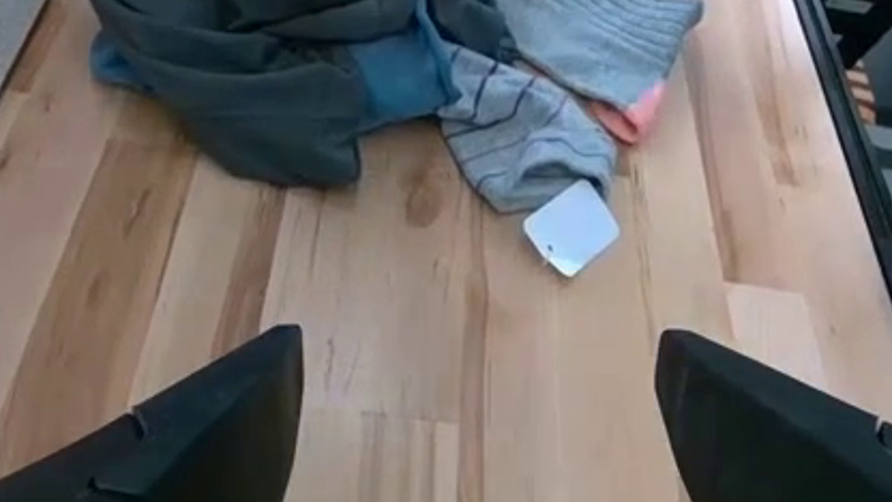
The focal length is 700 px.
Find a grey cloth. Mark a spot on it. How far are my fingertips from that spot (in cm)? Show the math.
Where the fingertips would meet: pixel (483, 372), depth ≈ 11.0 cm
Grey cloth: pixel (526, 140), depth ≈ 35.8 cm
Forward = object depth − fingertip depth = 35.8 − 11.0 = 24.8 cm
Right of the fingertips ≈ 4.5 cm
Down from the fingertips ≈ -7.6 cm
Total distance = √(forward² + right² + down²) = √(24.8² + 4.5² + (-7.6)²) = 26.3 cm
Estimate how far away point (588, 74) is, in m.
0.40
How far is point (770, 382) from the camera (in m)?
0.08
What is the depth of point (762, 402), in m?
0.08
